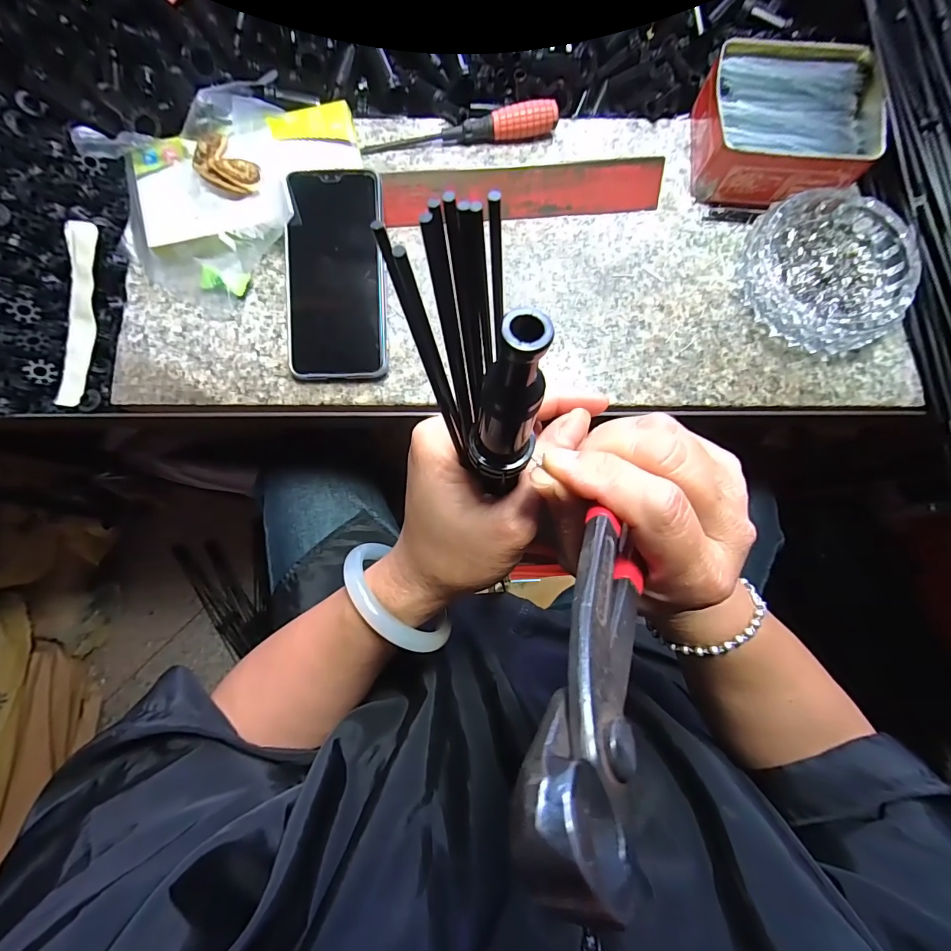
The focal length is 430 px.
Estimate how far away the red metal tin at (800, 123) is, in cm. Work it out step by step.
Edges: (691, 123), (887, 123)
Physical span ≈ 15.5 cm
Span in the image = 887 - 691 = 196 px
Depth = focal length * physical span / span in the image = 430 * 15.5 / 196 = 34.0 cm
